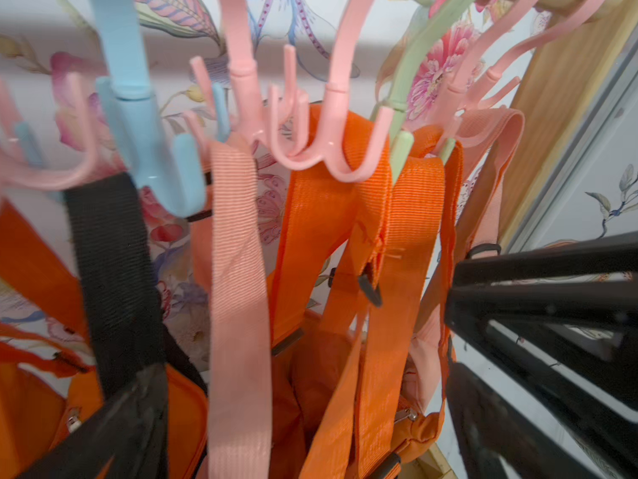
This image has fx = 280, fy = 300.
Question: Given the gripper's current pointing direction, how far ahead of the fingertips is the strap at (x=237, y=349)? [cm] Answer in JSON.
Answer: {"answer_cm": 3.9}

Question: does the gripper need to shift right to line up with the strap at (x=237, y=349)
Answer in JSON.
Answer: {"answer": false}

